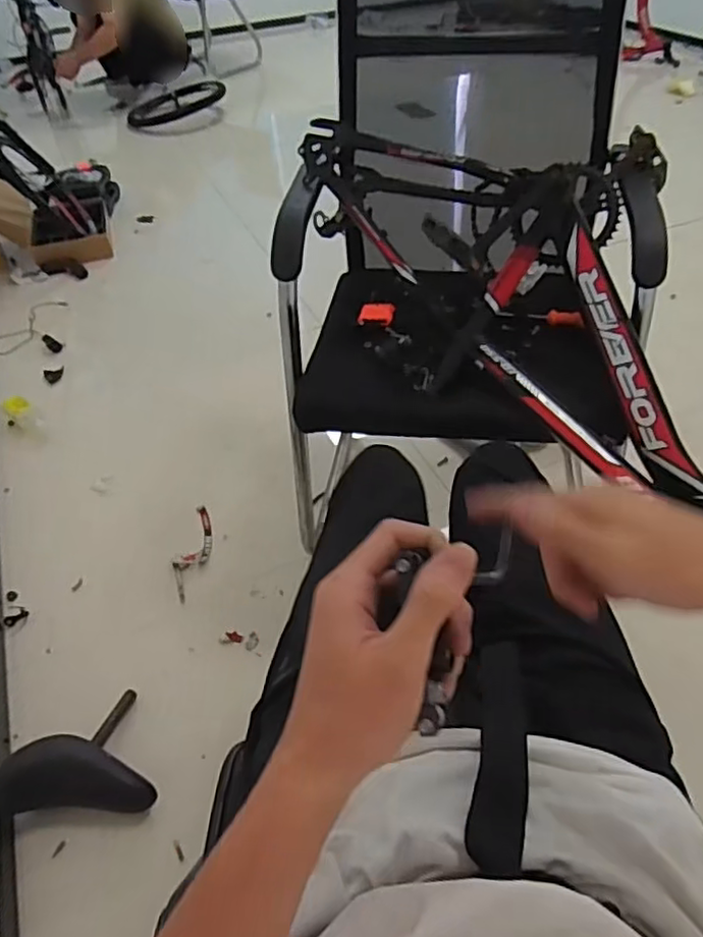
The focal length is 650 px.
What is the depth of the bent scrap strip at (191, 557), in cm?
133.2
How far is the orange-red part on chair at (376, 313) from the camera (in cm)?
105.7
